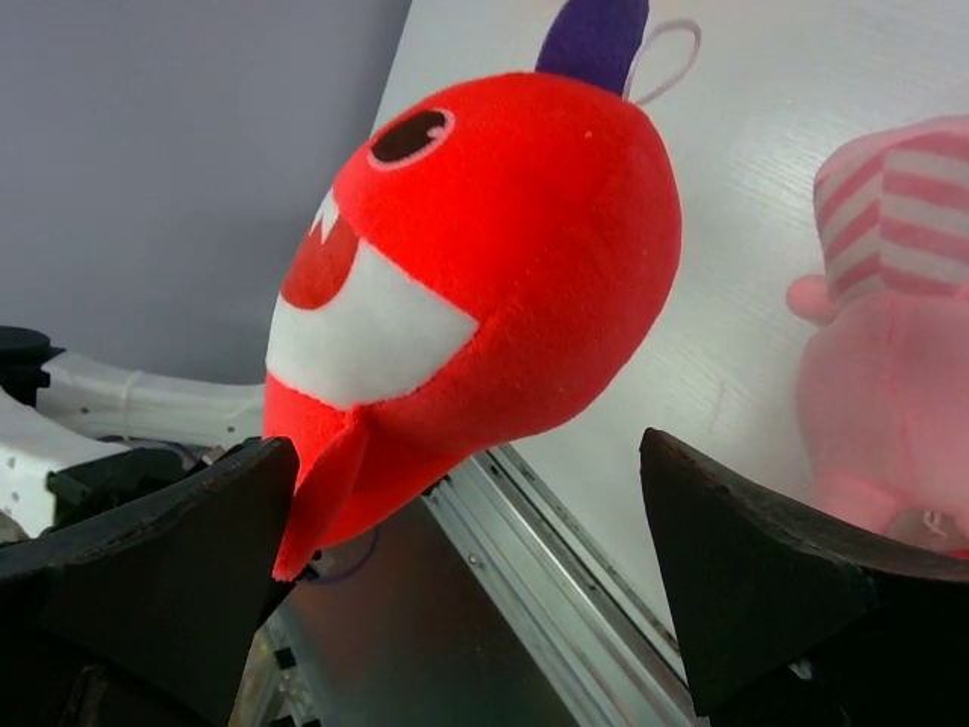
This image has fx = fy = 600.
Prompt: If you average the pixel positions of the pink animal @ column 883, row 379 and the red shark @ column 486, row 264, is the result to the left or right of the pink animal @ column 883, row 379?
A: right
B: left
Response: B

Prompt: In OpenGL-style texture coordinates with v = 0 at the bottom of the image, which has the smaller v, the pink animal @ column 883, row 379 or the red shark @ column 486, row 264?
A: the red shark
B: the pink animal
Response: B

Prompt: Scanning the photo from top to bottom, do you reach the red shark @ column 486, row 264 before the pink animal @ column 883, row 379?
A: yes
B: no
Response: A

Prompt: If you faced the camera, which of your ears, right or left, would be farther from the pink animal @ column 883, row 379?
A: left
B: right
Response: B

